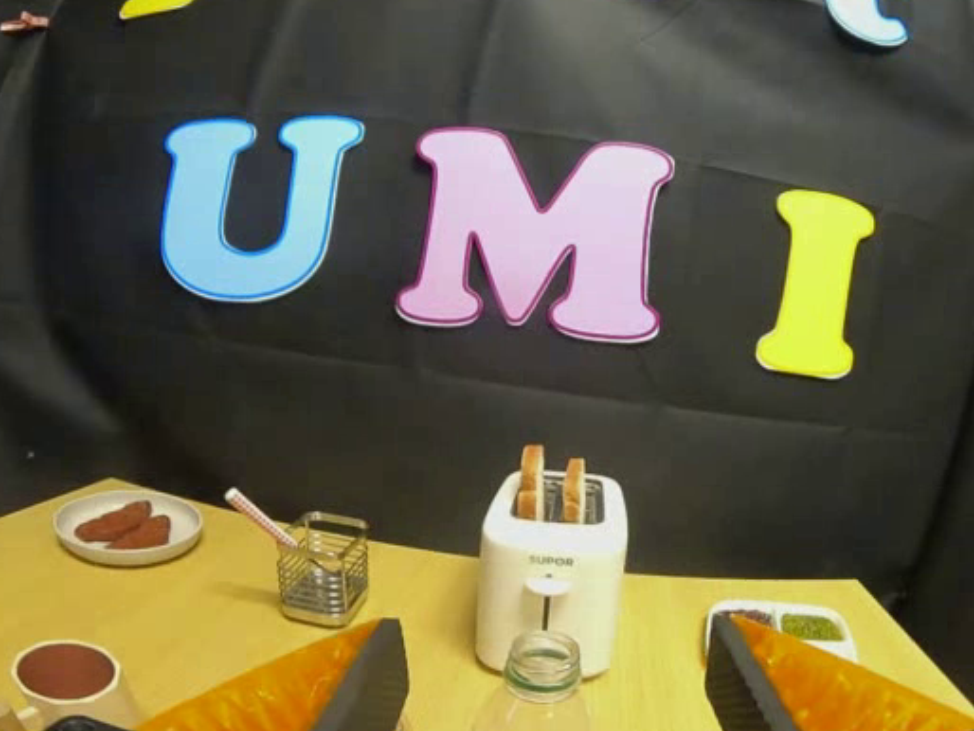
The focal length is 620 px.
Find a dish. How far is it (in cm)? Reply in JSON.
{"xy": [99, 504], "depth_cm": 65.5}
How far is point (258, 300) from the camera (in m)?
0.80
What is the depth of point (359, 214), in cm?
80.0
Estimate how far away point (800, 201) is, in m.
0.83
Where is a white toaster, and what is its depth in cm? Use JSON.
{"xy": [554, 561], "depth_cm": 47.3}
